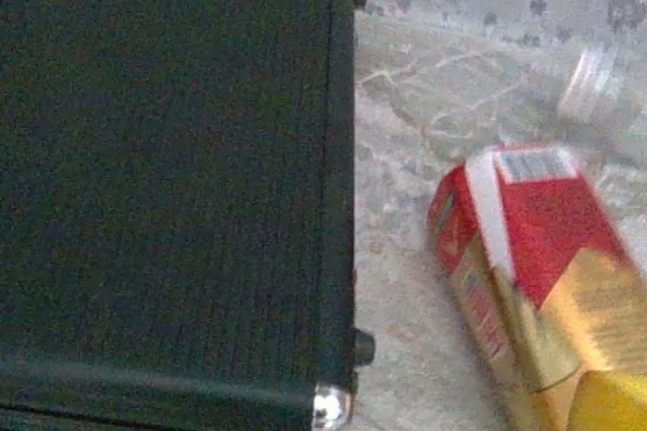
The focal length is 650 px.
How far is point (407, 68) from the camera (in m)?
0.42
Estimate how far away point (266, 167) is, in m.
0.28
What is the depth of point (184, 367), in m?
0.22
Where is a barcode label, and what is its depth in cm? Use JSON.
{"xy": [520, 164], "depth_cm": 27.9}
